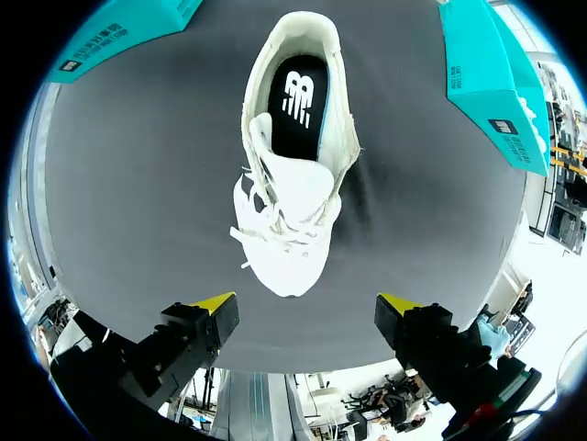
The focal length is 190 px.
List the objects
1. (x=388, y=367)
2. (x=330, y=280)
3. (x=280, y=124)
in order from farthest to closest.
1. (x=388, y=367)
2. (x=330, y=280)
3. (x=280, y=124)

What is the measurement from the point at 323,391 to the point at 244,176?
191.6 cm

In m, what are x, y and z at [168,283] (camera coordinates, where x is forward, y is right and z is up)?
(0.242, -0.226, -0.093)

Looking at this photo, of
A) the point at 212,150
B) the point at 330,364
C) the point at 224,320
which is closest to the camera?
the point at 224,320

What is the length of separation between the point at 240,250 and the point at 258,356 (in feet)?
0.862

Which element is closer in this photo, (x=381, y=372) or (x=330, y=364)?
(x=330, y=364)

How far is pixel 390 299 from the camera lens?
97 millimetres

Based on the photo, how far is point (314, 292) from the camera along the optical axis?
0.943 ft

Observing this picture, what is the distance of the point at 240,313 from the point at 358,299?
0.201 meters

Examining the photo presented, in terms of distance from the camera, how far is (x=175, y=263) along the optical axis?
0.233m

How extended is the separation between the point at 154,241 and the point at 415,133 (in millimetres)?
408

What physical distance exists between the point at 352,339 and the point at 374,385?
10.930ft

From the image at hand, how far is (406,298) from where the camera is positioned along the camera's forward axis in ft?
1.113

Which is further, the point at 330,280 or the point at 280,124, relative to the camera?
the point at 330,280

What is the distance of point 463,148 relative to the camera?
0.244 m

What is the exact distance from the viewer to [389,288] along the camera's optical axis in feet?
1.035

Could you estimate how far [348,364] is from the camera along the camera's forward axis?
15.80 inches

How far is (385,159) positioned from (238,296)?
11.36 inches

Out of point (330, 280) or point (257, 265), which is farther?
point (330, 280)

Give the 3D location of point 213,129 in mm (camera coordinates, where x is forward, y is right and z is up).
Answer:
(184, -110, 112)

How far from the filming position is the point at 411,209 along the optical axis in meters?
0.265

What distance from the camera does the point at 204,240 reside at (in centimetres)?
22.9

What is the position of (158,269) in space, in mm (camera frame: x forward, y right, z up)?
(231, -236, -69)
